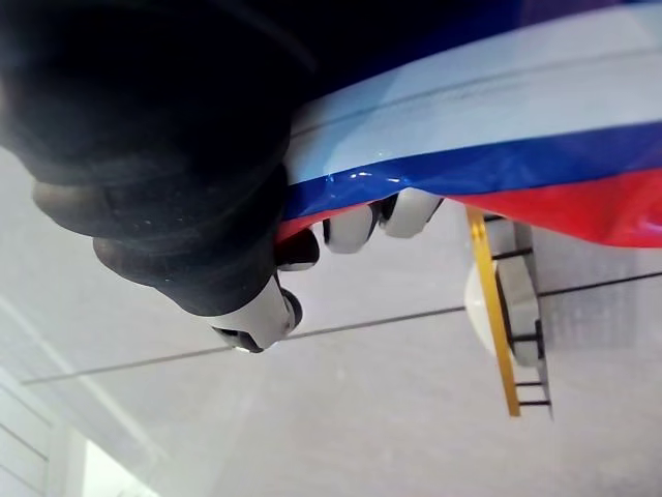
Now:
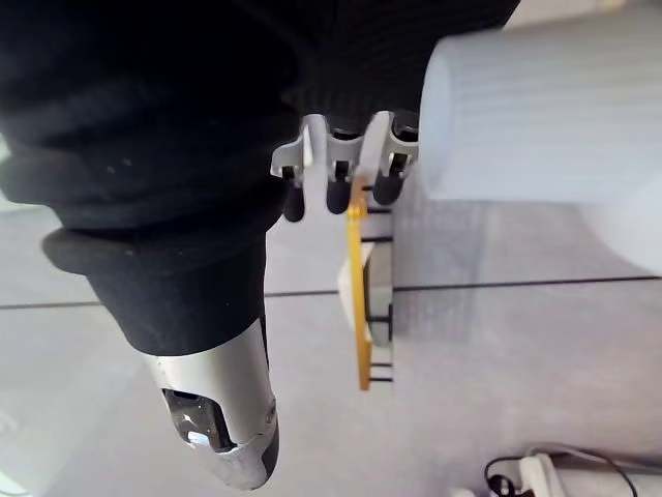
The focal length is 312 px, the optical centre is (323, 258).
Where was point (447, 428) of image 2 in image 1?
[618, 445]
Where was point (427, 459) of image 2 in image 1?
[596, 481]
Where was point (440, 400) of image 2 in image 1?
[605, 414]
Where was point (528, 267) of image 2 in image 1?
out of view
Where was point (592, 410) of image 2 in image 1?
out of view
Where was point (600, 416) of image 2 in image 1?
out of view
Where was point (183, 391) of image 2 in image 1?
on the gripper
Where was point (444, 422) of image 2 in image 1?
[613, 439]
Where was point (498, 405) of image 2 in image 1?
out of view
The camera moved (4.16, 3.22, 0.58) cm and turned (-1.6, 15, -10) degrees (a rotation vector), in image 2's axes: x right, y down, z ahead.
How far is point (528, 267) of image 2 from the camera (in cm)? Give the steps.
In image 1: out of view, so can't triangulate
Depth by eye ≈ 46.2 cm
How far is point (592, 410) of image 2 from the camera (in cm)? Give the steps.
In image 1: out of view, so can't triangulate
Depth by eye ≈ 57.6 cm
